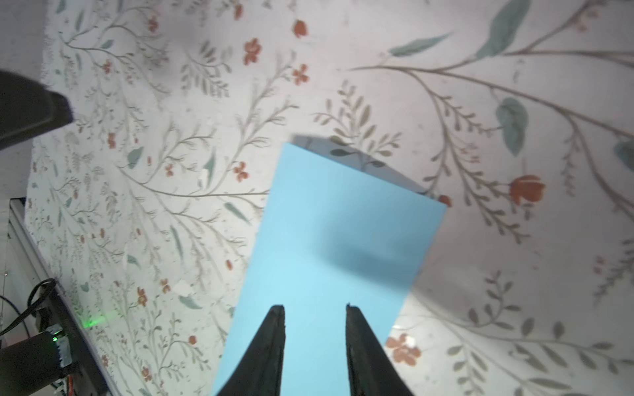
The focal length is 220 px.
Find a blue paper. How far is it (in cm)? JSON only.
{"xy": [346, 233], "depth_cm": 12.9}
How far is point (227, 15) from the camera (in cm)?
16.4
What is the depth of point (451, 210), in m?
0.106
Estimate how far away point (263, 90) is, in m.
0.152
